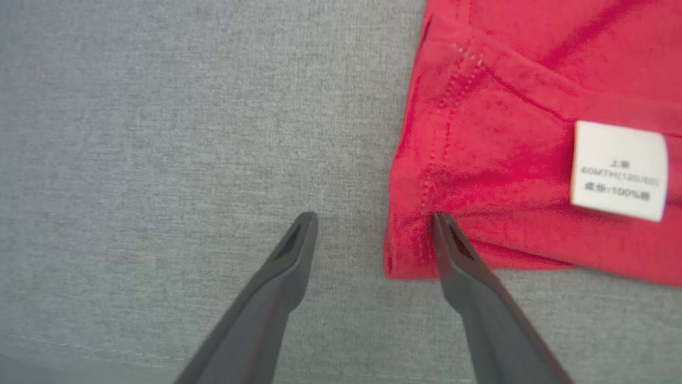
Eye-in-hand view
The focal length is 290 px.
Would the white label at (619, 170) make it through a 1.3 cm-wide passage? (Y/N) Answer: N
